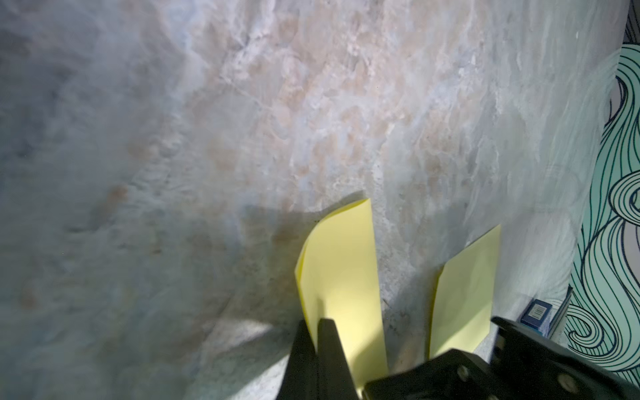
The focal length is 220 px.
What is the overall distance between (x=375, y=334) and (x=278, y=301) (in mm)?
69

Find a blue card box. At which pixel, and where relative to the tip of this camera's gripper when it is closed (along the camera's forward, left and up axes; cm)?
(534, 312), offset (22.5, -31.4, -9.5)

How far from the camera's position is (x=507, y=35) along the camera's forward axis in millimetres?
158

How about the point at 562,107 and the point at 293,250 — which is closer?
the point at 293,250

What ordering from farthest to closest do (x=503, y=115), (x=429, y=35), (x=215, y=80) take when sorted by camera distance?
(x=503, y=115) > (x=429, y=35) > (x=215, y=80)

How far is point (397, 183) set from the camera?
0.386 feet

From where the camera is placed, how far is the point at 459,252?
172 millimetres

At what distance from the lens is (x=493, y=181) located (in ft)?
0.610

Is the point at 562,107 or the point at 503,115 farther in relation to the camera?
the point at 562,107

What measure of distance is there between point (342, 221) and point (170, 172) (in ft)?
0.212

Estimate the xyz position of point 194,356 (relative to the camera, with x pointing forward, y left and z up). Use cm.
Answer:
(7.4, 4.0, -4.7)

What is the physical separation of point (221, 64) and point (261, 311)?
0.258 feet

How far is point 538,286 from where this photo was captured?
1.118ft

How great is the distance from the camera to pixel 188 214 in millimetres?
66

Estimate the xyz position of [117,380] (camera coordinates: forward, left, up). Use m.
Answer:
(0.063, 0.056, -0.047)

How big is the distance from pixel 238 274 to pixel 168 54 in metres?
0.063

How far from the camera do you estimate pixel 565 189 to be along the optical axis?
337 mm

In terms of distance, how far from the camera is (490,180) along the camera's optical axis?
0.594 feet
